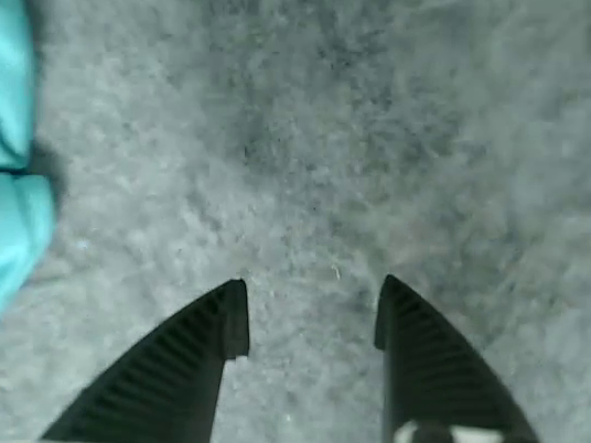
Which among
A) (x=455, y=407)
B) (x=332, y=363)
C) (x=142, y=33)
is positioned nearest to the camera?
(x=455, y=407)

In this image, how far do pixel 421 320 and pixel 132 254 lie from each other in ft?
0.398

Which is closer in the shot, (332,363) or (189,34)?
(189,34)

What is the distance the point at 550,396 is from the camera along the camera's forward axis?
0.225m

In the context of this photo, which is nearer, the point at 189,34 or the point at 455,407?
the point at 455,407

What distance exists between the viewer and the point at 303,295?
0.669 feet

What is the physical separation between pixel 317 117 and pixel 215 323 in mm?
84

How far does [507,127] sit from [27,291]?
0.190 m

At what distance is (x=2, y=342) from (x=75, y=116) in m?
0.109

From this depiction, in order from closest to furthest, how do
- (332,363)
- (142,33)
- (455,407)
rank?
(455,407), (142,33), (332,363)

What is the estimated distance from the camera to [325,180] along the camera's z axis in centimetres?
18.1

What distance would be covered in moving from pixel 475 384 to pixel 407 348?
1.6 cm

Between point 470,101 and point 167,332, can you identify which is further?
point 470,101

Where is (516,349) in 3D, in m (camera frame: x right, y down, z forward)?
(0.089, 0.052, 0.211)

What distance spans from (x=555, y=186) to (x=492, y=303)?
5.0 centimetres

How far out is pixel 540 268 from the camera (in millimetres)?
197

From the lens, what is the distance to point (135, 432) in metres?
0.083

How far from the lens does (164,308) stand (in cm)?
20.8

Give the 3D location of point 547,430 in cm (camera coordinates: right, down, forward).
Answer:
(11.5, 9.5, 23.9)

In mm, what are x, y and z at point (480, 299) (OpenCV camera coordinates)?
(72, 30, 202)

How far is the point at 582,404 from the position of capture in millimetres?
228

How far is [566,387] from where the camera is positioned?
22.2 centimetres

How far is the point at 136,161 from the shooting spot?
0.578 feet
